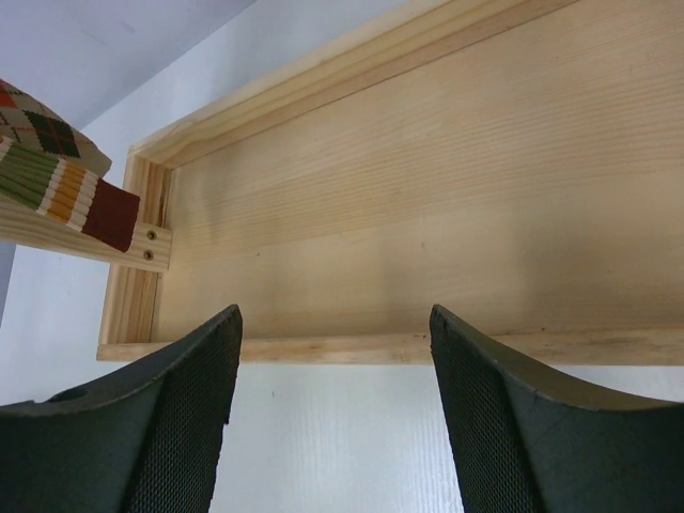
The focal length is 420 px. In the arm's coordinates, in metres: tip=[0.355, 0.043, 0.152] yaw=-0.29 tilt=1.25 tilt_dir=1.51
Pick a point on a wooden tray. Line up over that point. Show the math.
Wooden tray: at (473, 157)
Going straight down, the gripper lands at: (462, 346)
Offset right in the image: about 0.021 m
Offset up in the image: about 0.123 m
Image right, in the arm's axes = (cos(yaw), sin(yaw)) = (cos(-0.29), sin(-0.29)) = (0.958, -0.286)
Image up, in the arm's axes = (-sin(yaw), cos(yaw)) = (0.286, 0.958)
Move = offset right * image right + offset up * image up = 0.021 * (0.958, -0.286) + 0.123 * (0.286, 0.958) = (0.055, 0.112) m
Goal = tip + move = (0.355, 0.043) + (0.055, 0.112) = (0.410, 0.155) m
Length of the move = sqrt(0.055^2 + 0.112^2) = 0.125 m
Lined up before moving (within 0.02 m)? 0.125 >= 0.02, so no
